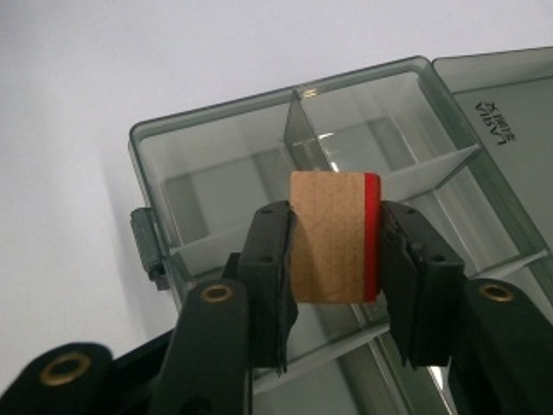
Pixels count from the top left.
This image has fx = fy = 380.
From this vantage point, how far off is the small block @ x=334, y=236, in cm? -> I'd say 9.1 centimeters.
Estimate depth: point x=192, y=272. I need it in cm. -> Somewhere near 15.2 centimeters.
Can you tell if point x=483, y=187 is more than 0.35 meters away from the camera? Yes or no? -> No
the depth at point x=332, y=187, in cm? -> Around 9.1 centimeters.
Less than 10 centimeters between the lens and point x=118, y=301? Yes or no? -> No
